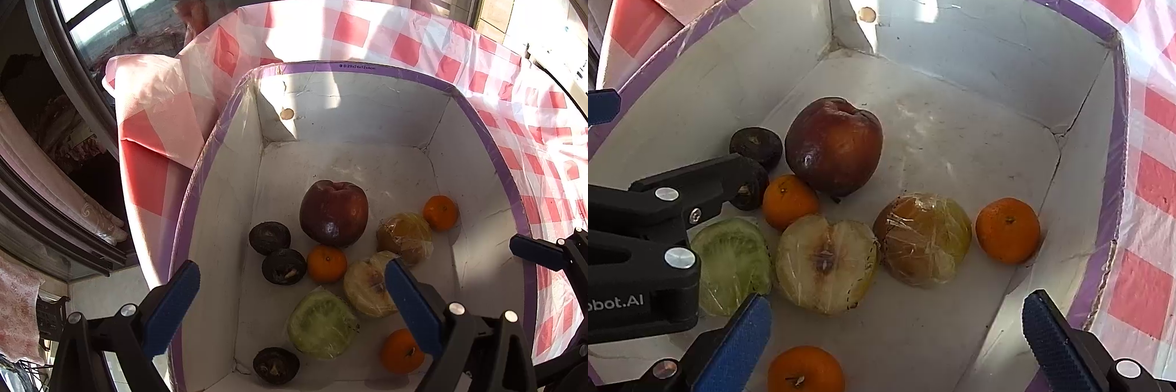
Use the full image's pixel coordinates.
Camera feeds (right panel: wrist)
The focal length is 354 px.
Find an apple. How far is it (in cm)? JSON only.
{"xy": [835, 144], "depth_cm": 20.9}
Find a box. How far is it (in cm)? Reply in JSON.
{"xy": [1114, 144], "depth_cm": 14.1}
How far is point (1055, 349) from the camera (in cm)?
8.5
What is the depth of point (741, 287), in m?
0.192
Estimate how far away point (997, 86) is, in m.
0.276
